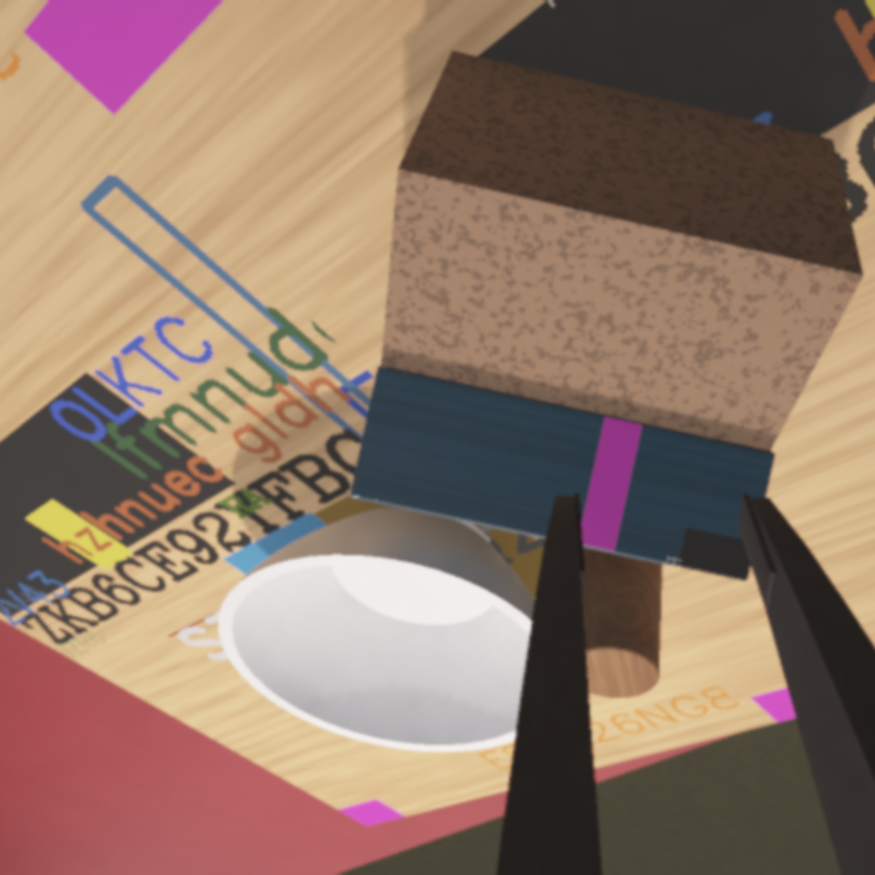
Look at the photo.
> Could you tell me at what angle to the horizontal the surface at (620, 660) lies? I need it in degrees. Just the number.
1
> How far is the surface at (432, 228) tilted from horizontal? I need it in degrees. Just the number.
0
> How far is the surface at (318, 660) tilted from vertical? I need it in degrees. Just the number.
31
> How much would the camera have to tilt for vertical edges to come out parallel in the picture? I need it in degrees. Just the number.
44
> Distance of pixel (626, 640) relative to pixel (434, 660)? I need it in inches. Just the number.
4.3
